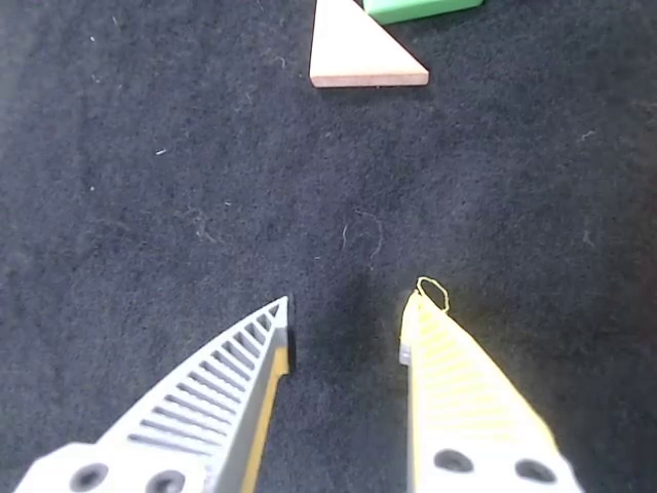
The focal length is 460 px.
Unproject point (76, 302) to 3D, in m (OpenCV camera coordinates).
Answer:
(-0.093, 0.020, 0.172)

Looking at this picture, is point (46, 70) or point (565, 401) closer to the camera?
point (565, 401)

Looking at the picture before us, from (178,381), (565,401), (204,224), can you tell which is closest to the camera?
(178,381)

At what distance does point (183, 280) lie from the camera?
16.2 cm

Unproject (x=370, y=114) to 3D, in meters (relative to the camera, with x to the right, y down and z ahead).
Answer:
(0.013, -0.044, 0.151)

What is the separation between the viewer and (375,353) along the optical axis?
0.473 ft

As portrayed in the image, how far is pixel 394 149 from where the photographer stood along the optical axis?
14.8 centimetres

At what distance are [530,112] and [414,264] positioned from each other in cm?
5.7

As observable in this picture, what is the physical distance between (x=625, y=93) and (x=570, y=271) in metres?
0.053

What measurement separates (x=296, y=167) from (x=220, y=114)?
0.115 ft

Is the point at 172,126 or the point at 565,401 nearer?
the point at 565,401

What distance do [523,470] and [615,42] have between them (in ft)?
0.409

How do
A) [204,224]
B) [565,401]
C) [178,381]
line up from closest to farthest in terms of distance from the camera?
[178,381], [565,401], [204,224]

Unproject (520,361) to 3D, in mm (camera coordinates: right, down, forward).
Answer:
(55, 32, 134)

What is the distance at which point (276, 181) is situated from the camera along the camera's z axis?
157 mm

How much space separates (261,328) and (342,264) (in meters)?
0.039

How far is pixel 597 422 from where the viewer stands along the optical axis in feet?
0.420

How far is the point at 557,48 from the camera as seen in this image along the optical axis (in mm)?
138

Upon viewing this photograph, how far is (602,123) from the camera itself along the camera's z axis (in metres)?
0.134

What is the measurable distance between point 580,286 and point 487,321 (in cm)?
2.7

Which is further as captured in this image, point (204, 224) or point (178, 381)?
point (204, 224)

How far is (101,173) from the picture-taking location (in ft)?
0.570

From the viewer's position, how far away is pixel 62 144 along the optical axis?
179mm
